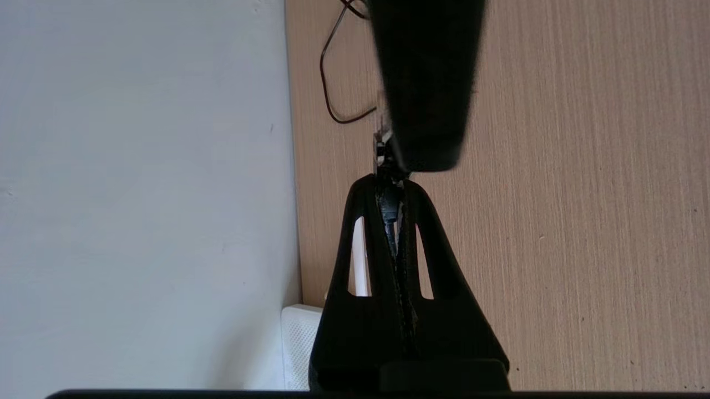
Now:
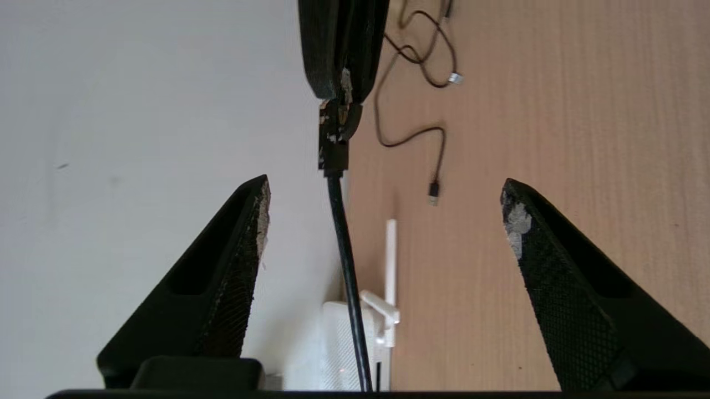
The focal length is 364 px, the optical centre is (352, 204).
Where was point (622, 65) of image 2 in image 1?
[624, 21]
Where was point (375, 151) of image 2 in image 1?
[325, 128]
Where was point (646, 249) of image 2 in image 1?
[657, 236]
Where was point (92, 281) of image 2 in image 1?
out of view
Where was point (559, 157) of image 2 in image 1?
[552, 133]
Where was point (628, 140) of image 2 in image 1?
[634, 111]
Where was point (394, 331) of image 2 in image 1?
hidden
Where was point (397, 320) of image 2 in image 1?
hidden
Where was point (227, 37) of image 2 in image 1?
out of view
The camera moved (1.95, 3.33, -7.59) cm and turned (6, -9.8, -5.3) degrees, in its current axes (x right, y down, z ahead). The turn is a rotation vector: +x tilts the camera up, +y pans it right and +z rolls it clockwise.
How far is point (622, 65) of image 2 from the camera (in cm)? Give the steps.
Match in image 1: (624, 21)
Lens distortion: small
Corrected for the turn = (624, 21) rotated by (-6, 9.8, 5.3) degrees = (737, 73)
Disparity in x = 737 − 622 = 115 px
Pixels from centre = 737 − 352 = 385 px
Depth = (focal length × move right − pixels from centre × move ahead) ÷ disparity = (364 × 1.95 − 385 × (-7.59)) ÷ 115 = (709.8 − (-2922.15)) ÷ 115 = 3631.95 ÷ 115 = 31.6 cm
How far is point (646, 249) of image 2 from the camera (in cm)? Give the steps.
Match in image 1: (657, 236)
Lens distortion: small
Corrected for the turn = (657, 236) rotated by (-6, 9.8, 5.3) degrees = (783, 322)
Disparity in x = 783 − 646 = 137 px
Pixels from centre = 783 − 352 = 431 px
Depth = (focal length × move right − pixels from centre × move ahead) ÷ disparity = (364 × 1.95 − 431 × (-7.59)) ÷ 137 = (709.8 − (-3271.29)) ÷ 137 = 3981.09 ÷ 137 = 29.1 cm
